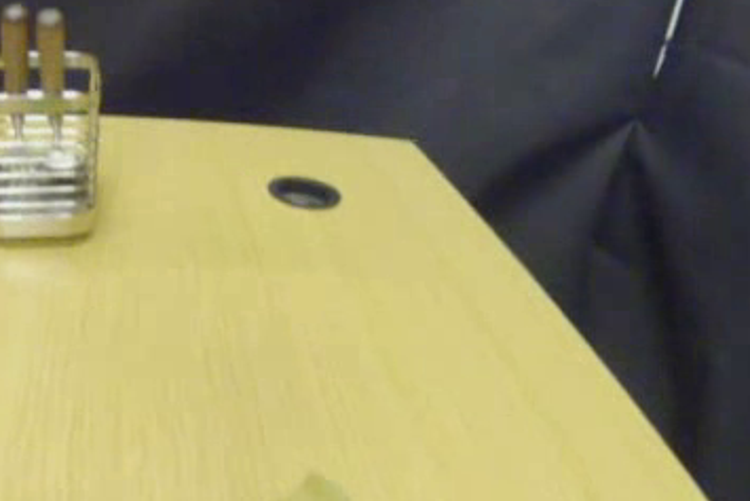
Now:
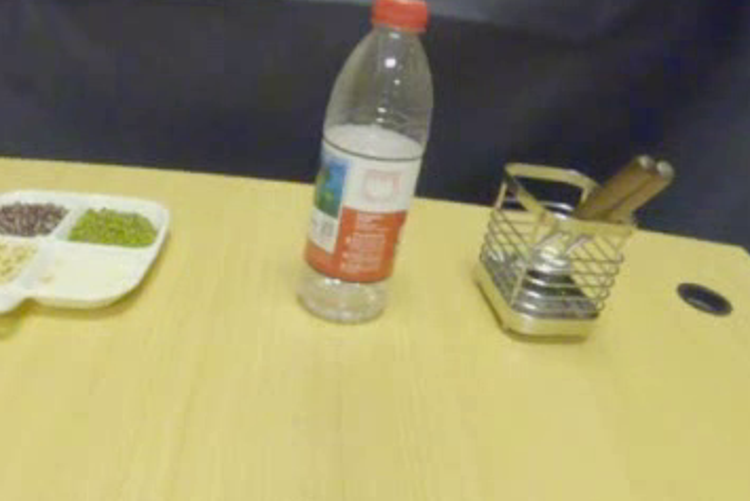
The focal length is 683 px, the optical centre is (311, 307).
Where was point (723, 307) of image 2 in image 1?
[329, 201]
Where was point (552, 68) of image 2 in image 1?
out of view
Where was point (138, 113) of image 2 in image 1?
out of view
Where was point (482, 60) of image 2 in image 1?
out of view
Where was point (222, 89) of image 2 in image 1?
out of view
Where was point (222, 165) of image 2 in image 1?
out of view
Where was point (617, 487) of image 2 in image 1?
out of view
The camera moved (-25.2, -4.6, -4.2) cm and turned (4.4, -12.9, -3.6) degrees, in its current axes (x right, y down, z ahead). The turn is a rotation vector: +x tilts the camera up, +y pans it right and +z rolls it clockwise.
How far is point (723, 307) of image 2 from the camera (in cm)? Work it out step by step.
Match in image 1: (329, 201)
Lens distortion: too large to triangulate
Estimated depth ≈ 54.9 cm
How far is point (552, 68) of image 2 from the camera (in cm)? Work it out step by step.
Match in image 1: out of view, so can't triangulate
Estimated depth ≈ 71.6 cm
